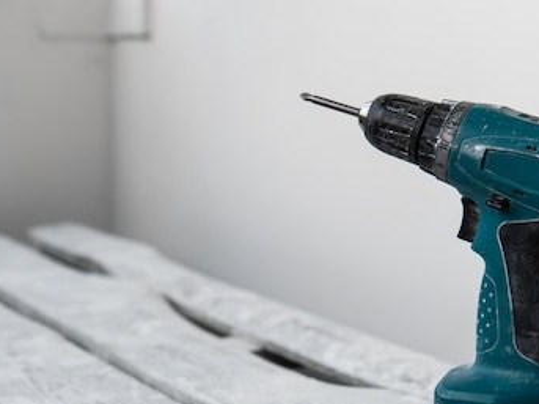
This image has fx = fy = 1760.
Q1. Can you measure the drill handle at (520,290) to the cordless drill at (520,268) in centimetres?
A1. 1.4

Q2. Tell me the distance from the camera to the surface at (503,269). Report lengths in centimetres.
A2. 111.6

Q3. depth of the cordless drill at (520,268)
Report lengths in centimetres.
A3. 111.0

Q4. If I drew a straight line from the metal drill bit at (332,104) to the surface at (503,269), how long would it be in centimetres?
A4. 17.0

Q5. Depth estimate for the drill handle at (520,290), please. Report lengths in centimetres.
A5. 111.3

Q6. Could you work out the distance between the surface at (238,21) and the surface at (428,60) in centimetres?
A6. 30.4

Q7. Please tell me the depth of the surface at (428,60) as seen from the camera. Report lengths in centimetres.
A7. 149.5

